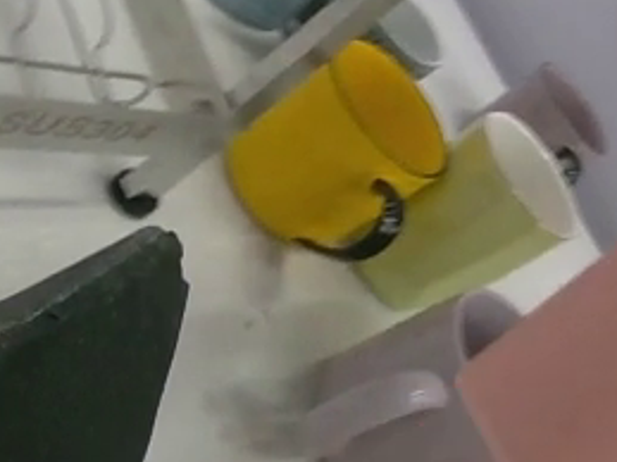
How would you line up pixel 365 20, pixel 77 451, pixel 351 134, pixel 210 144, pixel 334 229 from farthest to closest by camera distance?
1. pixel 334 229
2. pixel 351 134
3. pixel 210 144
4. pixel 365 20
5. pixel 77 451

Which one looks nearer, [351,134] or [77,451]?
[77,451]

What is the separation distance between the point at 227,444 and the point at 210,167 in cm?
14.8

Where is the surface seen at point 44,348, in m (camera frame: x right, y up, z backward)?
(-0.028, -0.012, -0.107)

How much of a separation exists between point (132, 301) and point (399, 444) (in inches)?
11.81

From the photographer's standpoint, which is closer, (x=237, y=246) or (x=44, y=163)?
(x=44, y=163)

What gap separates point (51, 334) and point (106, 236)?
311 mm

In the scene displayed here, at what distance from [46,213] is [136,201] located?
45 millimetres

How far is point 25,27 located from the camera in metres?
0.444

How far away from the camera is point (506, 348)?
0.785 feet

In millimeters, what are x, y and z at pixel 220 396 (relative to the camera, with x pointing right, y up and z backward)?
(-36, -69, -416)

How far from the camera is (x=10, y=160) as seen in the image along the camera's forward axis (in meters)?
0.398

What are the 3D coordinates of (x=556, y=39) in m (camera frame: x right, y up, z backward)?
(0.250, 0.194, -0.913)

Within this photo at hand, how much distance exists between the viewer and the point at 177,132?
380 millimetres

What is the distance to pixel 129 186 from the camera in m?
0.425

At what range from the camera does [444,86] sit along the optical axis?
78.1 centimetres

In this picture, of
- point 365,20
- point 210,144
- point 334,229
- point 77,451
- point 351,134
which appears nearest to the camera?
point 77,451

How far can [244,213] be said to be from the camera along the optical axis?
49.2 cm

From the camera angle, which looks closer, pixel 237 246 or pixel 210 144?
pixel 210 144

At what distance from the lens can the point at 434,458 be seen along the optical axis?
41.0cm

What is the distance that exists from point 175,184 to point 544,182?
213mm

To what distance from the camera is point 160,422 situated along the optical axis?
38.6cm

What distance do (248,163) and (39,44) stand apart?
0.371 feet
